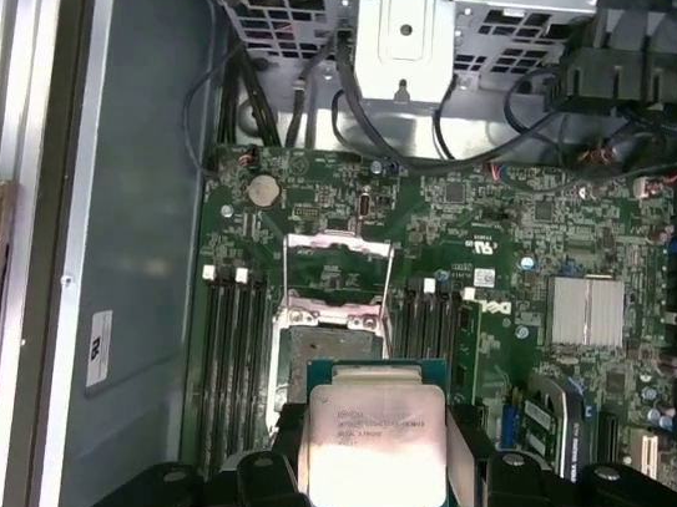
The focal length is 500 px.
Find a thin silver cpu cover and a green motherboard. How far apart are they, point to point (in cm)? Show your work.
Thin silver cpu cover: at (375, 436), depth ~ 15.4 cm
Green motherboard: at (536, 290), depth ~ 31.5 cm
Offset across the image ~ 11.4 cm
Depth offset = 31.5 - 15.4 = 16.1 cm
Distance = sqrt(offset across the image**2 + depth offset**2) = sqrt(11.4**2 + 16.1**2) = 19.7 cm
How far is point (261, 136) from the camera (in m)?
0.34
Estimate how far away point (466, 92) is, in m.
0.34
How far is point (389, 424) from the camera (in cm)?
15.4
